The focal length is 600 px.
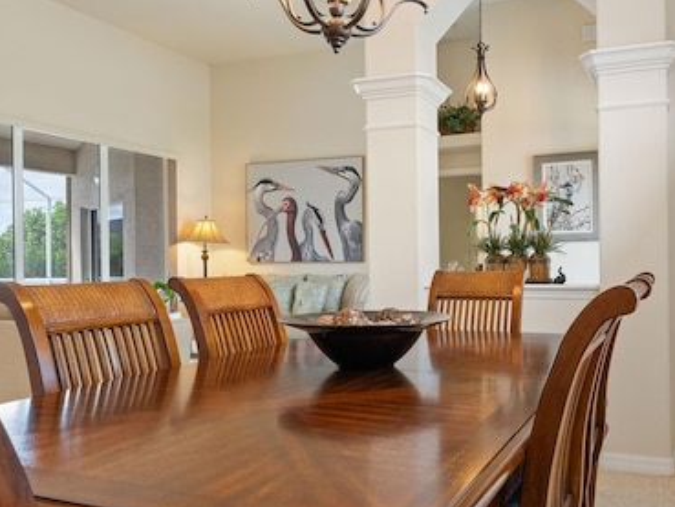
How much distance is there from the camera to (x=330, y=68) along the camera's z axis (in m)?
6.59

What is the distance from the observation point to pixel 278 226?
671 centimetres

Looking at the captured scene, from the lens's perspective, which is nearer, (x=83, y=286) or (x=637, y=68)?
(x=83, y=286)

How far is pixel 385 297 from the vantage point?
130 inches

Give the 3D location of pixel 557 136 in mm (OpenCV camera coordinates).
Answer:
(1929, -1032, 5090)

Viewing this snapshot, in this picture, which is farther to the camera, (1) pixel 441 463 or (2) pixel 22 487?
(1) pixel 441 463

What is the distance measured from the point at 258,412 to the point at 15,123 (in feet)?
16.5

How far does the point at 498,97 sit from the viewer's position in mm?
5416

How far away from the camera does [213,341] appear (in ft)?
6.09

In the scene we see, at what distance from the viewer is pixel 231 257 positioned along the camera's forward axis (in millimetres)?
7046

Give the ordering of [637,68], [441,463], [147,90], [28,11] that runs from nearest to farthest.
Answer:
[441,463] → [637,68] → [28,11] → [147,90]

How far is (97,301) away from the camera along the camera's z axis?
1.58m

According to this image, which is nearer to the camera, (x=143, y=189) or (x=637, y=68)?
(x=637, y=68)

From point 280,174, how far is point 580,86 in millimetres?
3259

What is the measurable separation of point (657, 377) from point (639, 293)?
1.94 metres

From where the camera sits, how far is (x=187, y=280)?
73.5 inches

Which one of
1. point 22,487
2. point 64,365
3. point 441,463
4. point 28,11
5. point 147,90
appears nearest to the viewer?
point 22,487

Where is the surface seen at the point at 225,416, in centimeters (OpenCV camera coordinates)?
(-19, 28, 107)

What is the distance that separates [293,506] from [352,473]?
11 centimetres

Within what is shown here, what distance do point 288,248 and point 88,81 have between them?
2.37 metres

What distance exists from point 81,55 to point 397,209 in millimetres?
3919

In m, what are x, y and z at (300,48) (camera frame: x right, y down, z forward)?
(-0.36, -2.17, 6.61)

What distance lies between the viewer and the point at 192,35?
635 cm
